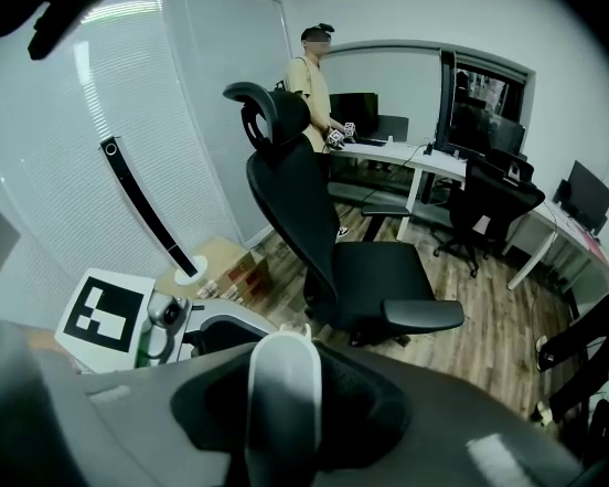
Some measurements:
What's the extra depth of the spot at pixel (371, 175) beyond the spot at pixel (196, 314)?
98.7 inches
How far off is the black office chair near (348, 264) from whoever took this picture?
31.1 inches
From this vantage point, how far off is the desks near (417, 158)?
42.5 inches
Estimate how far from the lens the spot at pixel (418, 133) is.
56.2 inches
Range to the spot at pixel (185, 289)?
32.4 inches
Is the spot at pixel (408, 224) nearer the camera than the spot at pixel (428, 351) is? Yes or no?
no
The spot at pixel (206, 283) is how far from the camera?
33.3 inches
